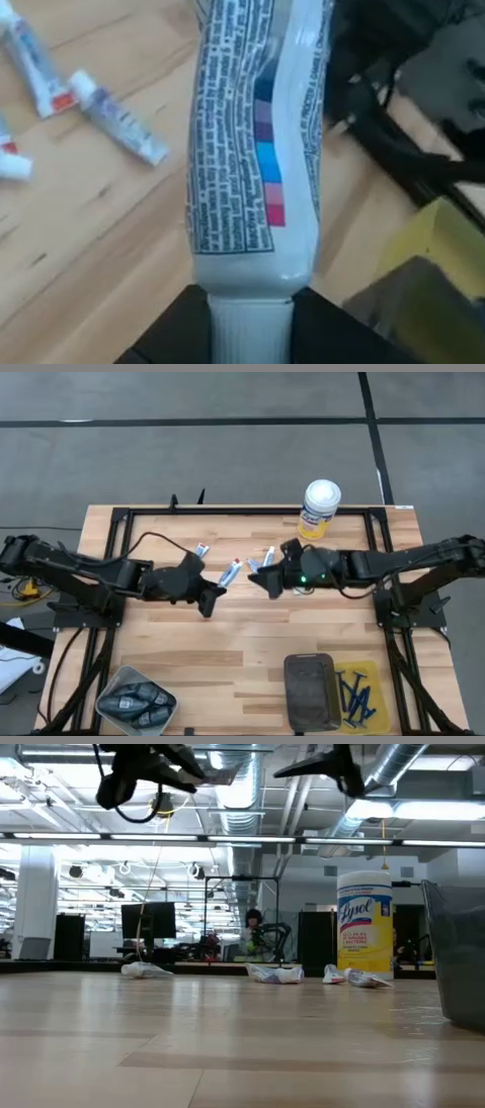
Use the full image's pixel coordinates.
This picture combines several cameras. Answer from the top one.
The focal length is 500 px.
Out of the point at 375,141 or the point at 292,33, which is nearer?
the point at 292,33

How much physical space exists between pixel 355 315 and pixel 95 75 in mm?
309

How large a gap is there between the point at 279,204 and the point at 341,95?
1.768ft

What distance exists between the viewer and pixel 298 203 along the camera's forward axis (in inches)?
3.60

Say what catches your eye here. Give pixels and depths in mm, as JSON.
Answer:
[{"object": "toothpaste tube", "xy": [245, 159], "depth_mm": 90}]

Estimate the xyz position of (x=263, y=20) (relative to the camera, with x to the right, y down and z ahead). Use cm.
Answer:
(0.4, -3.0, 9.6)

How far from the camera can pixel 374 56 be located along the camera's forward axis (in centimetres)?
57.9

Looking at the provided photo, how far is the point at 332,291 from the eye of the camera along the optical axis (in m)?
0.473

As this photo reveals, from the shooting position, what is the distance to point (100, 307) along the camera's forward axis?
13.12 inches

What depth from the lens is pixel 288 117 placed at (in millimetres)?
95

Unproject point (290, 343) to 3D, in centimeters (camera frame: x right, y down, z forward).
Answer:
(0.8, 2.9, 8.9)

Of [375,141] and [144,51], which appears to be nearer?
[144,51]

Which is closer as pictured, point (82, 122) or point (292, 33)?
point (292, 33)

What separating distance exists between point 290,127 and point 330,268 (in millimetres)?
412

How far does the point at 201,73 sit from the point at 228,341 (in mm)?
49

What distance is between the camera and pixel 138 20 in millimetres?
512

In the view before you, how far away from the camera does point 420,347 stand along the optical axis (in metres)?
0.490

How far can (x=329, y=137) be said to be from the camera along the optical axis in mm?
601
